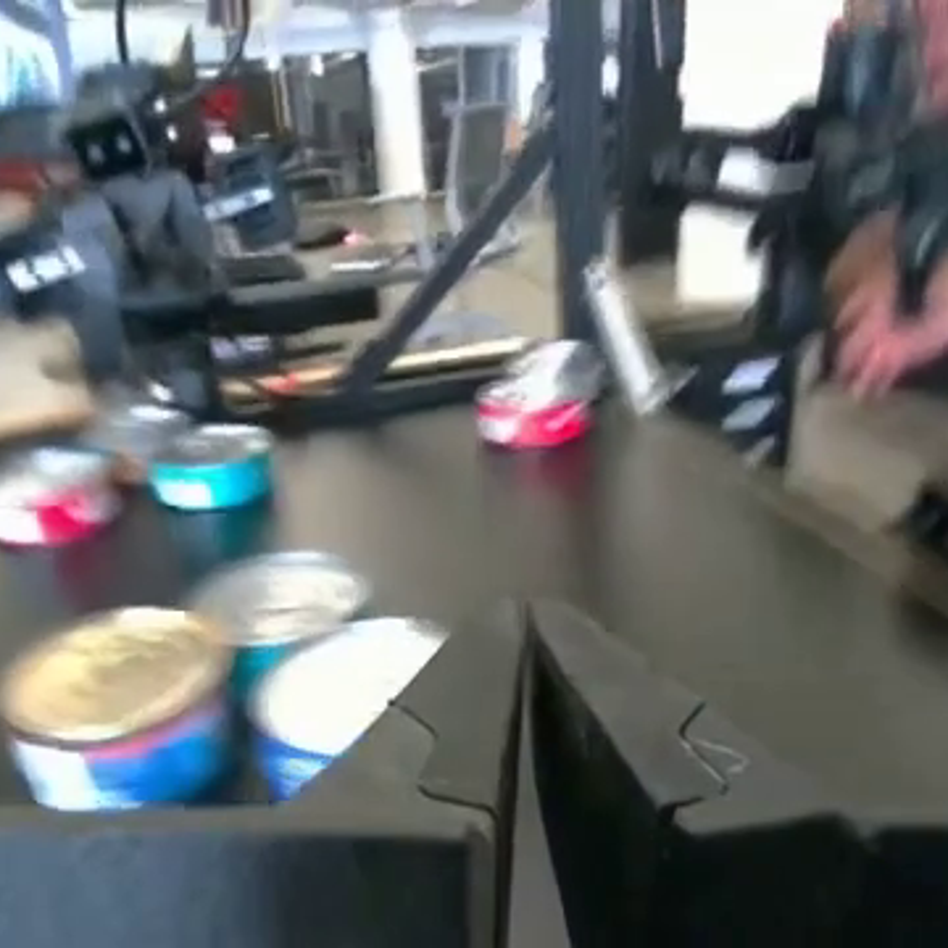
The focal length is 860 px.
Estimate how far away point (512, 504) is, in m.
0.556
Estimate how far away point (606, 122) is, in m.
0.729
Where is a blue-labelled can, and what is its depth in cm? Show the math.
Location: (211, 464)
Edges: (151, 467), (269, 467)
Size in the image = 269 - 151 = 118 px
Physical size ≈ 8.0 cm
Distance = focal length * physical size / size in the image = 860 * 8.0 / 118 = 58.3 cm
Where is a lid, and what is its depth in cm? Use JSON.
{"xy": [130, 667], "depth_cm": 34.2}
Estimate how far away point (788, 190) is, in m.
0.823
